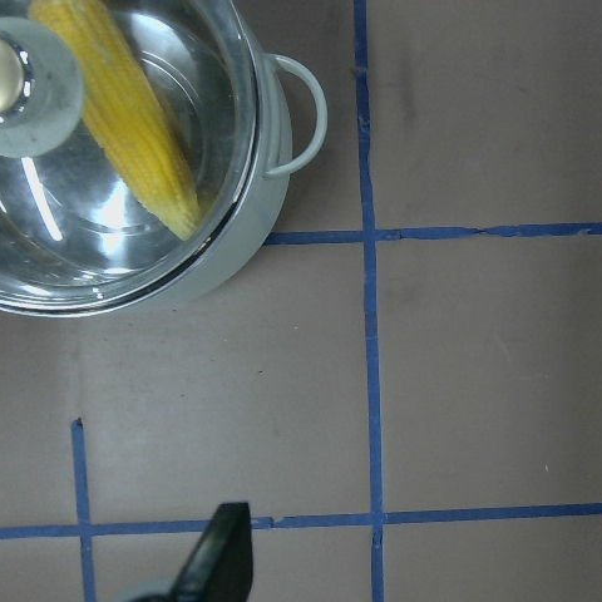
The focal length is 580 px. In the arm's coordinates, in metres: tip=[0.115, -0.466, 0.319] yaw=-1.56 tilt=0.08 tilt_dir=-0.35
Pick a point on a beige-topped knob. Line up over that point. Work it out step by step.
Beige-topped knob: at (0, 74)
Going straight down, the gripper lands at: (386, 365)
Error right in the image ≈ -0.188 m
Error up in the image ≈ 0.167 m
Image right, in the arm's axes = (cos(yaw), sin(yaw)) = (cos(-1.56), sin(-1.56)) = (0.011, -1.000)
Image up, in the arm's axes = (-sin(yaw), cos(yaw)) = (1.000, 0.011)
Move = error right × image right + error up × image up = -0.188 × (0.011, -1.000) + 0.167 × (1.000, 0.011) = (0.165, 0.190) m
Goal = tip + move = (0.115, -0.466) + (0.165, 0.190) = (0.280, -0.276) m
Distance to move = √(0.165² + 0.190²) = 0.252 m
Lined up already (within 0.02 m)? 0.252 ≥ 0.02, so no
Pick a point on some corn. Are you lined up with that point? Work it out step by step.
Corn: at (123, 113)
Going straight down, the gripper lands at: (386, 365)
Error right in the image ≈ -0.172 m
Error up in the image ≈ 0.179 m
Image right, in the arm's axes = (cos(yaw), sin(yaw)) = (cos(-1.56), sin(-1.56)) = (0.011, -1.000)
Image up, in the arm's axes = (-sin(yaw), cos(yaw)) = (1.000, 0.011)
Move = error right × image right + error up × image up = -0.172 × (0.011, -1.000) + 0.179 × (1.000, 0.011) = (0.177, 0.174) m
Goal = tip + move = (0.115, -0.466) + (0.177, 0.174) = (0.292, -0.292) m
Distance to move = √(0.177² + 0.174²) = 0.248 m
Lined up (within 0.02 m)? 0.248 ≥ 0.02, so no
